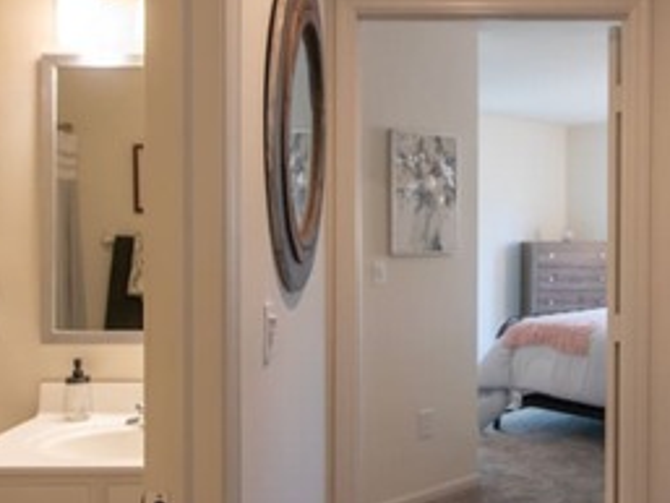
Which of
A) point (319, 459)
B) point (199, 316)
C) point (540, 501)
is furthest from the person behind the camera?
point (540, 501)

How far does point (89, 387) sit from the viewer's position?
102 inches

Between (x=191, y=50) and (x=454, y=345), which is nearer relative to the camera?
(x=191, y=50)

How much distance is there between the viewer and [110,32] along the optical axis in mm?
2608

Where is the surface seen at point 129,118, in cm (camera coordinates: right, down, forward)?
(-59, -39, 264)

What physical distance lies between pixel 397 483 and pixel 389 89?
1894 millimetres

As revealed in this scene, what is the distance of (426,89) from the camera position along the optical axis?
4.08 m

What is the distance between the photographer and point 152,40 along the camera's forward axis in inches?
52.3

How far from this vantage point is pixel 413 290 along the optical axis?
13.2ft

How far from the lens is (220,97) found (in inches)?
52.2

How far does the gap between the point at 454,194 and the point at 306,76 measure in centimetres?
223

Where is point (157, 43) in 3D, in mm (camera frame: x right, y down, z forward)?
(-254, -313, 1324)

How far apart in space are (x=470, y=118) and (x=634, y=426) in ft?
7.52

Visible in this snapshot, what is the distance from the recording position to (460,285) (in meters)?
4.17

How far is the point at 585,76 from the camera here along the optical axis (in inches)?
218

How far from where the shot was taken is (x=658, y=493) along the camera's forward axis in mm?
2329

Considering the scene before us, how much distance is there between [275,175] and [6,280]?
1.37m

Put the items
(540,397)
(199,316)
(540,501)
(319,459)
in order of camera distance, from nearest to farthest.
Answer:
(199,316) → (319,459) → (540,501) → (540,397)

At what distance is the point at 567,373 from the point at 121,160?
3294 mm

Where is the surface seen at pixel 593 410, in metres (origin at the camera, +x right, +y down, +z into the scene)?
(1.61, 1.00, 4.85)

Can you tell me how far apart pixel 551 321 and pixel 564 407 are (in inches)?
24.2

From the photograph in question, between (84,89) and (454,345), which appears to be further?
(454,345)

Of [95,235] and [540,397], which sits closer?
[95,235]
